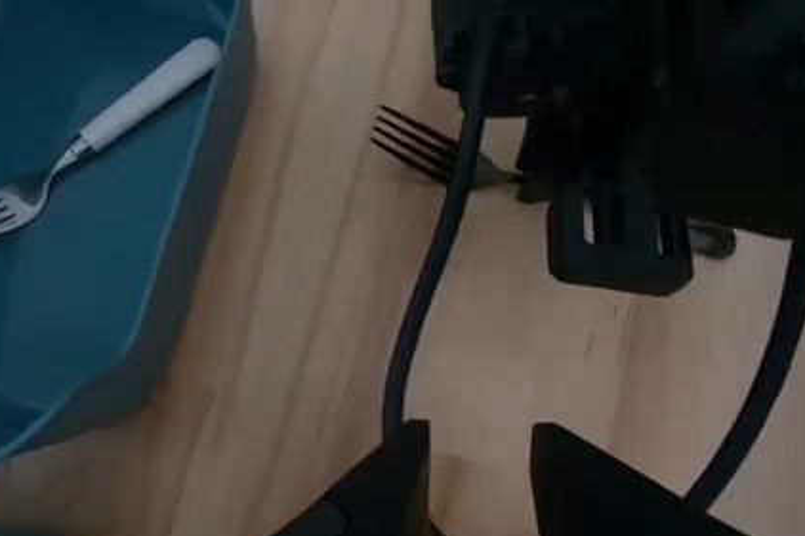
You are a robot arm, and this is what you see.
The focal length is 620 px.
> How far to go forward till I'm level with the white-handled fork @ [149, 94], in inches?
Depth-wise, along the approach, the white-handled fork @ [149, 94] lies in front of the fingers by 9.9 in.
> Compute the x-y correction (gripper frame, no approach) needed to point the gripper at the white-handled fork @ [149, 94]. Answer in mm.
The sideways and vertical offset from the gripper's axis to the white-handled fork @ [149, 94] is 161 mm to the left and 72 mm up.
